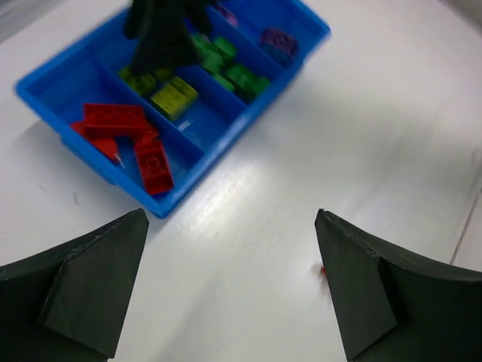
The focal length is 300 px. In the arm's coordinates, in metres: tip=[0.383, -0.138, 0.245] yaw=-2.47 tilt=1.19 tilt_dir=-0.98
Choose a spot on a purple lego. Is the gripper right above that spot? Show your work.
Purple lego: at (276, 43)
Where the gripper would land: (203, 253)
Gap right in the picture ~ 0.095 m
Gap up in the picture ~ 0.295 m
Picture right, in the arm's axes = (cos(yaw), sin(yaw)) = (cos(-2.47), sin(-2.47)) = (-0.783, -0.622)
Picture up, in the arm's axes = (-sin(yaw), cos(yaw)) = (0.622, -0.783)
Move = gap right * picture right + gap up * picture up = 0.095 * (-0.783, -0.622) + 0.295 * (0.622, -0.783) = (0.109, -0.290) m
Target = tip + move = (0.383, -0.138) + (0.109, -0.290) = (0.492, -0.428) m
Distance to move = sqrt(0.109**2 + (-0.290)**2) = 0.310 m
Lined up (within 0.02 m)? 0.310 >= 0.02, so no
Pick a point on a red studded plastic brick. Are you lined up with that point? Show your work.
Red studded plastic brick: at (151, 157)
Where the gripper would land: (203, 253)
Gap right in the picture ~ -0.065 m
Gap up in the picture ~ 0.103 m
Picture right, in the arm's axes = (cos(yaw), sin(yaw)) = (cos(-2.47), sin(-2.47)) = (-0.783, -0.622)
Picture up, in the arm's axes = (-sin(yaw), cos(yaw)) = (0.622, -0.783)
Move = gap right * picture right + gap up * picture up = -0.065 * (-0.783, -0.622) + 0.103 * (0.622, -0.783) = (0.115, -0.040) m
Target = tip + move = (0.383, -0.138) + (0.115, -0.040) = (0.498, -0.178) m
Distance to move = sqrt(0.115**2 + (-0.040)**2) = 0.122 m
Lined up (within 0.02 m)? 0.122 >= 0.02, so no
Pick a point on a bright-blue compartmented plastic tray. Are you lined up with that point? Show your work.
Bright-blue compartmented plastic tray: at (79, 75)
Where the gripper would land: (203, 253)
Gap right in the picture ~ -0.153 m
Gap up in the picture ~ 0.195 m
Picture right, in the arm's axes = (cos(yaw), sin(yaw)) = (cos(-2.47), sin(-2.47)) = (-0.783, -0.622)
Picture up, in the arm's axes = (-sin(yaw), cos(yaw)) = (0.622, -0.783)
Move = gap right * picture right + gap up * picture up = -0.153 * (-0.783, -0.622) + 0.195 * (0.622, -0.783) = (0.241, -0.058) m
Target = tip + move = (0.383, -0.138) + (0.241, -0.058) = (0.624, -0.196) m
Distance to move = sqrt(0.241**2 + (-0.058)**2) = 0.248 m
Lined up (within 0.02 m)? 0.248 >= 0.02, so no
